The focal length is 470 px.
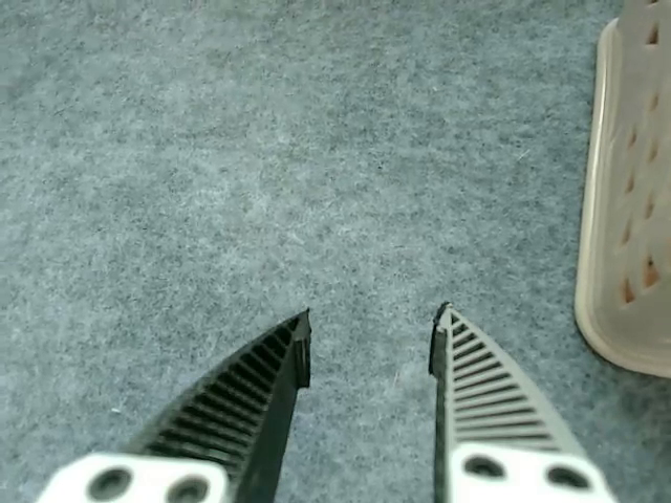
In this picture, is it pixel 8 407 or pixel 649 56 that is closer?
pixel 649 56

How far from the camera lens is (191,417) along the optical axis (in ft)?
0.295

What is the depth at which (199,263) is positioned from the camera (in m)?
0.188

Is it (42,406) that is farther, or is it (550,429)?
(42,406)

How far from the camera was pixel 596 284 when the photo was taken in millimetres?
150

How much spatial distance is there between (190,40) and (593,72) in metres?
0.184

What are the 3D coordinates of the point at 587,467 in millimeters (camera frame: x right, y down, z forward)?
(39, 34, 74)

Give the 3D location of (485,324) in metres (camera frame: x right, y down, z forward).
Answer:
(0.050, 0.024, 0.157)

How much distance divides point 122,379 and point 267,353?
0.093 metres

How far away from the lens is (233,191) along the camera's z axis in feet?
0.648

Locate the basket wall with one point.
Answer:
(628, 210)

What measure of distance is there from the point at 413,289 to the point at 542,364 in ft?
0.153

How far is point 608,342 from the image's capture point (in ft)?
0.472

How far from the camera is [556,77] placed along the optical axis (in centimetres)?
18.8

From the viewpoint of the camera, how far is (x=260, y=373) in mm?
104

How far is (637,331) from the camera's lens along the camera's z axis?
0.134m

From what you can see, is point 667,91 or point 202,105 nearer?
point 667,91

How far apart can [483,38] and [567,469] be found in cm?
18.0
